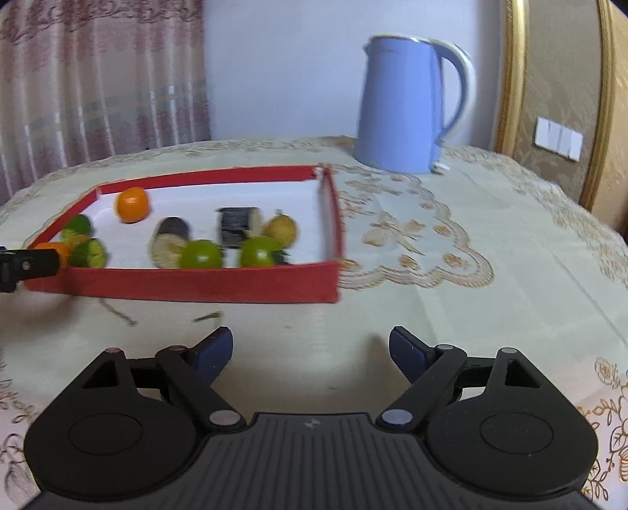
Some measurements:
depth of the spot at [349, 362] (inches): 6.3
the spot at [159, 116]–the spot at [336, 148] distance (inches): 37.7
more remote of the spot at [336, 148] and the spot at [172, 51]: spot at [172, 51]
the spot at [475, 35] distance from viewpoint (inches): 24.4
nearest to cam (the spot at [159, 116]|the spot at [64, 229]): spot at [64, 229]
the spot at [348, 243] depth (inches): 10.3
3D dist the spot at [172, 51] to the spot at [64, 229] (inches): 46.2
